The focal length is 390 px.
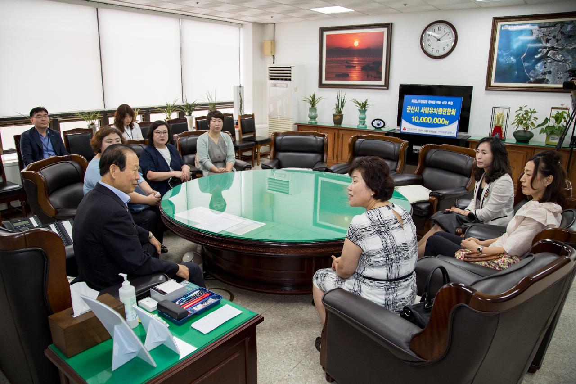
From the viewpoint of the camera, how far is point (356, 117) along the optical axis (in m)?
7.31

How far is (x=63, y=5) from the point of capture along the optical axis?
5535 millimetres

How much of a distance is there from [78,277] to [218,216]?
1.03 metres

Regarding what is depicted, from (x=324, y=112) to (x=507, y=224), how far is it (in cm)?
529

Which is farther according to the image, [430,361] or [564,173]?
[564,173]

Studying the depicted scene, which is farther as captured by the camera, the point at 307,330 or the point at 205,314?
the point at 307,330

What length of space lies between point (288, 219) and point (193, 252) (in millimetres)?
886

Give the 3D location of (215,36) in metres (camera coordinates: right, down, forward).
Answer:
(-1.45, -3.11, 7.79)

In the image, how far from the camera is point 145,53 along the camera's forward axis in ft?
21.9

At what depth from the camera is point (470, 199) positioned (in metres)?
3.52

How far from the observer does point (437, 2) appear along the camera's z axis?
5469 millimetres

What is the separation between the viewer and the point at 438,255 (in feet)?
8.19

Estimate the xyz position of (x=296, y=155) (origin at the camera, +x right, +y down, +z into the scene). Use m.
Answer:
(0.11, -0.46, 4.88)

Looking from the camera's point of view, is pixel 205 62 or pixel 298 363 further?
pixel 205 62

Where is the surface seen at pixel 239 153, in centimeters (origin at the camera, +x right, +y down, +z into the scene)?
(-88, -70, 700)

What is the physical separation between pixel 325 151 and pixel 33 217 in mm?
3377

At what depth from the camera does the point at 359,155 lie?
472cm

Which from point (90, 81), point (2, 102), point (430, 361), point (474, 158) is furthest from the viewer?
point (90, 81)

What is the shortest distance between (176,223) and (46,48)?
4402 mm

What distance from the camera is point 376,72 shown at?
691cm

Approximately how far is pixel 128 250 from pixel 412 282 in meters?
1.37

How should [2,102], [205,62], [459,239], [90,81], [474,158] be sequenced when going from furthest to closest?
1. [205,62]
2. [90,81]
3. [2,102]
4. [474,158]
5. [459,239]

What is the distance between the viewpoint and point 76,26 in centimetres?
571
